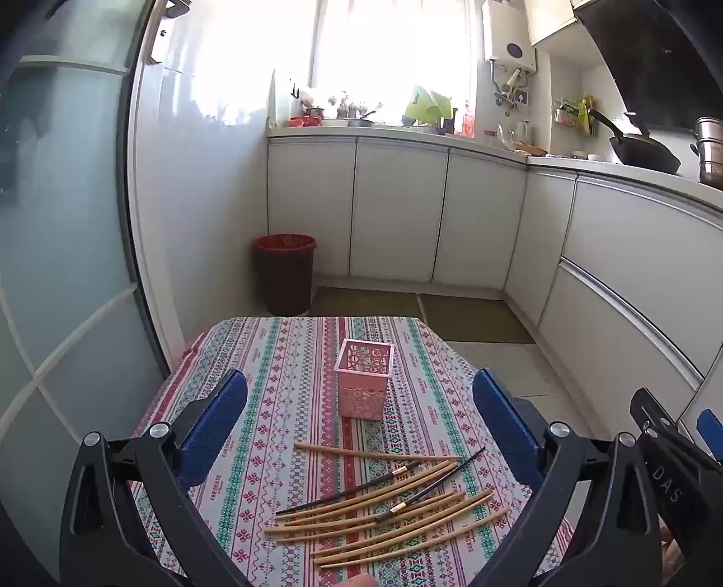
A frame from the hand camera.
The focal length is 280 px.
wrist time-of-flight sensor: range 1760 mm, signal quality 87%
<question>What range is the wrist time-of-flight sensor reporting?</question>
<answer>The wrist time-of-flight sensor is reporting a range of 1760 mm.</answer>
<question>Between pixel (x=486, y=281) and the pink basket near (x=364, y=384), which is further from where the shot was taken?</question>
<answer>pixel (x=486, y=281)</answer>
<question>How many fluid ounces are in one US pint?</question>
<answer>There are 16 US fluid ounces in one US pint.</answer>
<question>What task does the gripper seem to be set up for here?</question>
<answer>It seems to be picking up the sticks on the table and putting them into the square pink holder.</answer>
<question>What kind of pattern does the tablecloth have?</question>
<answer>Colorful stripes with small geometric motifs</answer>
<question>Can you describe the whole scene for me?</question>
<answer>A table with a patterned cloth stands in front of a kitchen with white cabinets and a bright window. On the table are a pink square holder and a loose group of thin sticks, most of them tan and a couple dark. Black gripper arms with blue pads reach in from the bottom of the view, and a dark bin with a red rim stands on the floor behind the table.</answer>
